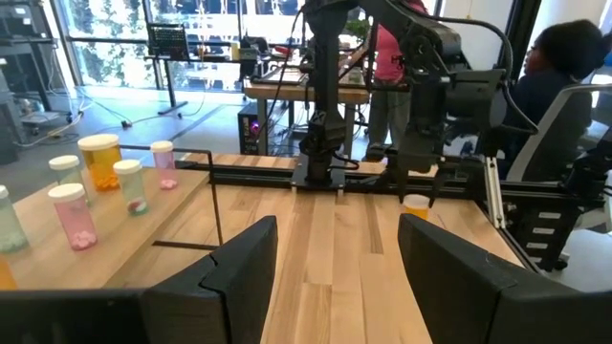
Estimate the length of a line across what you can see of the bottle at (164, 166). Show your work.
Real size ≈ 6.4 cm
Endpoints: (160, 142), (168, 189)
Size in the image = √((168 - 160)² + (189 - 142)²) = 48 px
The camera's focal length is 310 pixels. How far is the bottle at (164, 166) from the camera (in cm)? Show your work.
Depth = focal length · real size / size in the image = 310 · 6.4 / 48 = 41.3 cm
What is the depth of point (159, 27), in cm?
386.7
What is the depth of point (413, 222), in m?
0.097
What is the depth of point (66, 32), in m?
4.087
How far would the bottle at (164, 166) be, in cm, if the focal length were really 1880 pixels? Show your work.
Depth = focal length · real size / size in the image = 1880 · 6.4 / 48 = 250.7 cm
